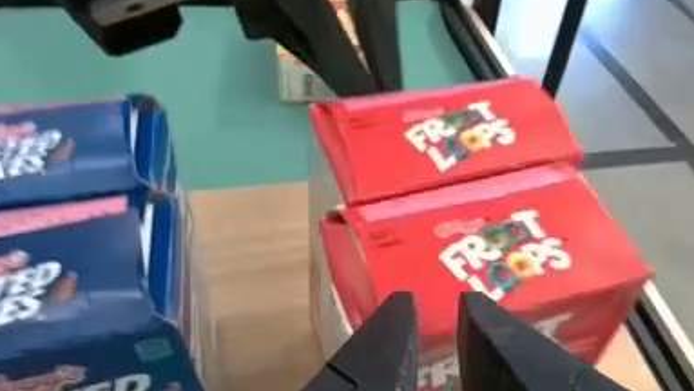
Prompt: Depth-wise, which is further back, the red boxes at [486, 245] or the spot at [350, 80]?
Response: The spot at [350, 80]

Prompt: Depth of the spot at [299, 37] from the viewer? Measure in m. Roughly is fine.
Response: 0.22 metres

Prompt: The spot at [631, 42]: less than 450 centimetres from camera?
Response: Yes

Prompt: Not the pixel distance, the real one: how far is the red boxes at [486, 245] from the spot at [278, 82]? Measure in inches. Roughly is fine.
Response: 15 inches

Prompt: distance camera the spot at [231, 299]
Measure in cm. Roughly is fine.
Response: 28 centimetres

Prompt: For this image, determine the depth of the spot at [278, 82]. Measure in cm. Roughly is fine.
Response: 48 centimetres

